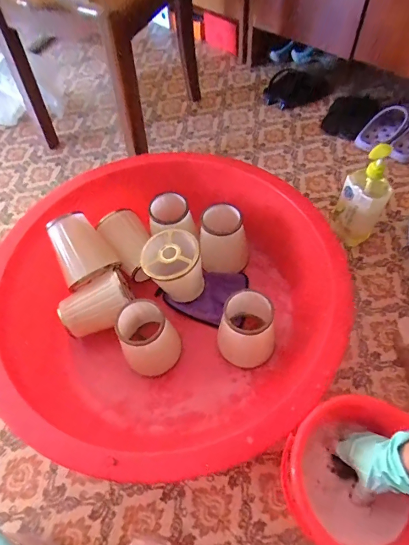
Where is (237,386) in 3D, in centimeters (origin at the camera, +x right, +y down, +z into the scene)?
(6.8, 23.4, 74.4)

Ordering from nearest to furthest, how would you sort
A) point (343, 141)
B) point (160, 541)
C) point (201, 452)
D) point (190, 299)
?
point (201, 452) → point (160, 541) → point (190, 299) → point (343, 141)

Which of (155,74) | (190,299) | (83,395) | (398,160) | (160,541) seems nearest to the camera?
(160,541)

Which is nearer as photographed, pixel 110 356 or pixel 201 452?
pixel 201 452

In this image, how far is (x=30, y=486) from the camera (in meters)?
0.676

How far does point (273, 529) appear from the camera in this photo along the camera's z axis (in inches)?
24.50

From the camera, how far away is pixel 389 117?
46.70 inches

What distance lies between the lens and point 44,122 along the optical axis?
1197mm

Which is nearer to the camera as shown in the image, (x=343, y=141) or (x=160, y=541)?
(x=160, y=541)

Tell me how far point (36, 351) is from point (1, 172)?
0.733m

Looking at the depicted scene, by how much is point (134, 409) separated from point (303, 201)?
55.4 cm

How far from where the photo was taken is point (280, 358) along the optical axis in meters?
0.757

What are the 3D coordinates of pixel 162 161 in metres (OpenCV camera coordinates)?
(-0.105, -0.275, 0.895)

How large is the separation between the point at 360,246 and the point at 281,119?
60.9 centimetres

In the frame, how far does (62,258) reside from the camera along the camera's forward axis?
788mm

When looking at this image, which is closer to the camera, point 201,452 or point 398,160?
point 201,452

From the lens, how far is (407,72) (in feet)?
3.821

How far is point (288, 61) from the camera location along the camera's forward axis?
1.533 metres

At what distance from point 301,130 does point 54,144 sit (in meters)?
0.859

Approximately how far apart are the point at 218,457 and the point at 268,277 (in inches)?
16.53

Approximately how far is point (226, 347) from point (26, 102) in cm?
99.2

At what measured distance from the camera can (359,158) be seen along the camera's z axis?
46.30 inches

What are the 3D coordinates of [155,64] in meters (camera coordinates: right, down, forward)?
(-0.210, -0.893, 1.555)
